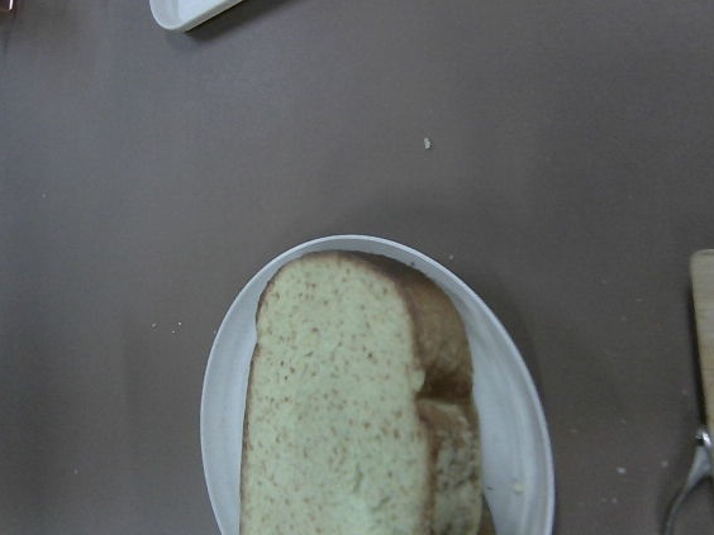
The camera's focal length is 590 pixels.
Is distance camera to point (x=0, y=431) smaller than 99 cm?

yes

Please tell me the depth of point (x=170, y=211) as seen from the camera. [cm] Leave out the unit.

40.9

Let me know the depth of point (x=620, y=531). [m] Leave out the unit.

0.230

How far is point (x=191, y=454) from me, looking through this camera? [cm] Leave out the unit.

38.6

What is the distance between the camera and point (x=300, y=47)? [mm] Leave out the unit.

342

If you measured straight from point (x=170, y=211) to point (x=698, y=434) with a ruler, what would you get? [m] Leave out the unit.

0.337

